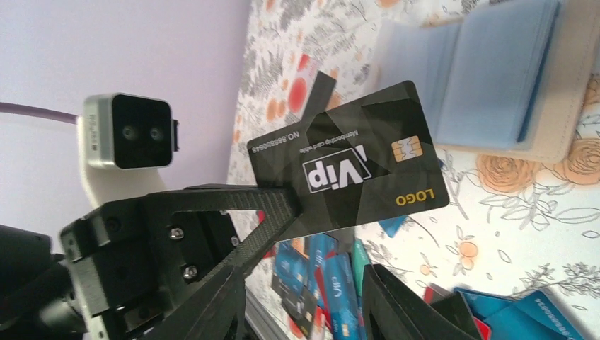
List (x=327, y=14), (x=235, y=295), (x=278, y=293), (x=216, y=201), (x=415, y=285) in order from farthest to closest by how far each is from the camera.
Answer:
(x=278, y=293) > (x=327, y=14) > (x=415, y=285) > (x=216, y=201) > (x=235, y=295)

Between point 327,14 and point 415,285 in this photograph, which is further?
point 327,14

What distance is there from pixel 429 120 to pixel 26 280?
0.967 feet

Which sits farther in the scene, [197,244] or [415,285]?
[415,285]

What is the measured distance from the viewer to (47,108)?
57.0 centimetres

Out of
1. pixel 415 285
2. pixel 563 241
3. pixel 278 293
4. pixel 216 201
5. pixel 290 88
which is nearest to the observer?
pixel 216 201

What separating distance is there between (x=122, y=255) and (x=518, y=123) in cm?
23.7

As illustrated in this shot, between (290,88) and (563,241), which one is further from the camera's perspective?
(290,88)

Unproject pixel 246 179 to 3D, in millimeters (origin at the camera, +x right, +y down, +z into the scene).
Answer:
(-112, 14, 620)

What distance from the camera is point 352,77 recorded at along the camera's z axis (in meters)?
0.36

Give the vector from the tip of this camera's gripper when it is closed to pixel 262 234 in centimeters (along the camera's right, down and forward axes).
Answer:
(-2.1, -0.4, 5.1)

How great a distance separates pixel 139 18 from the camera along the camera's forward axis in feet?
2.06

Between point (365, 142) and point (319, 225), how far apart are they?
4.5 centimetres

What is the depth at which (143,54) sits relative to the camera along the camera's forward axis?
25.17 inches

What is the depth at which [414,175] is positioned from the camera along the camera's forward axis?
0.13m

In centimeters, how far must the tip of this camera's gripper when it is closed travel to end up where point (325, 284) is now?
27.5

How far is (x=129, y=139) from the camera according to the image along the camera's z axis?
0.17 m

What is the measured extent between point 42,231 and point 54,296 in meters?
0.53

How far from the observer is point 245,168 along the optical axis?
630mm

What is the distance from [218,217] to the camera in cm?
18.3

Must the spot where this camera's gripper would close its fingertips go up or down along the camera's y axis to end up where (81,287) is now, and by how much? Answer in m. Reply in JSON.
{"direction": "down", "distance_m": 0.020}

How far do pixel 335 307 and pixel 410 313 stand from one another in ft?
0.96

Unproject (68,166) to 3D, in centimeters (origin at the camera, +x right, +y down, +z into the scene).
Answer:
(-46.0, -1.3, 59.5)

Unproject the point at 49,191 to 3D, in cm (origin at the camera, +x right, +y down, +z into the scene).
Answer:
(-48.9, 3.7, 58.4)

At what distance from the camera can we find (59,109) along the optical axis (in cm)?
57.9

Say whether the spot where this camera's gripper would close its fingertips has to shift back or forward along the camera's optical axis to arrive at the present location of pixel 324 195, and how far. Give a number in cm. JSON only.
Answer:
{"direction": "forward", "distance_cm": 4.7}

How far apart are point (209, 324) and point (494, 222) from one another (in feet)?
0.68
